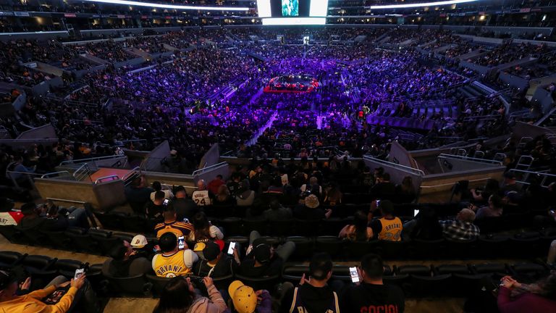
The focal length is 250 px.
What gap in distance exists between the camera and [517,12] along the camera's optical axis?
30266 mm

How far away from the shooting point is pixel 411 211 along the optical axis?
18.6 ft

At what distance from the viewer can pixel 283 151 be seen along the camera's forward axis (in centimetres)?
1220

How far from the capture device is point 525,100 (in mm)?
13625

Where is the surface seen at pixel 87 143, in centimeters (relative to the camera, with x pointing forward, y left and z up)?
(1052, 795, 53)

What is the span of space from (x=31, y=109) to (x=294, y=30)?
67.0 meters

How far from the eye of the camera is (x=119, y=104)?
19.5 metres

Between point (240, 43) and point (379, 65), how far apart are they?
33.5 meters

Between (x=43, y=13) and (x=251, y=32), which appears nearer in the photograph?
(x=43, y=13)

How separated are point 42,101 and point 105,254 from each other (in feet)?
51.2

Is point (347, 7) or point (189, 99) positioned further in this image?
point (347, 7)

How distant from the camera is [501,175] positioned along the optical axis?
6992 millimetres

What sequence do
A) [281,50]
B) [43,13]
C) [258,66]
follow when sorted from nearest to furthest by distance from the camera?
[43,13], [258,66], [281,50]

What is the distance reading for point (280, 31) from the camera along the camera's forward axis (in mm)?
68812

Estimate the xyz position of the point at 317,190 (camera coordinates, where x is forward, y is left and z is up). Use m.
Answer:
(5.96, -0.93, -0.81)

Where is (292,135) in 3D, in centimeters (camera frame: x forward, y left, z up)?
(1579, -88, 129)

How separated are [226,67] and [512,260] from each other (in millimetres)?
40088

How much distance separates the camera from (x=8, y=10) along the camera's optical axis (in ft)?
90.4

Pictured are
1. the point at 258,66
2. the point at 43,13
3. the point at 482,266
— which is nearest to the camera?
the point at 482,266

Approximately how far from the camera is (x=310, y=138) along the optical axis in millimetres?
15172

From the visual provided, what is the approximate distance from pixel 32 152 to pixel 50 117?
6980 mm

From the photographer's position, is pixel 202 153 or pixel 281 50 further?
pixel 281 50

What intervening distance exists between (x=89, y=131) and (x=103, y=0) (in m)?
39.3
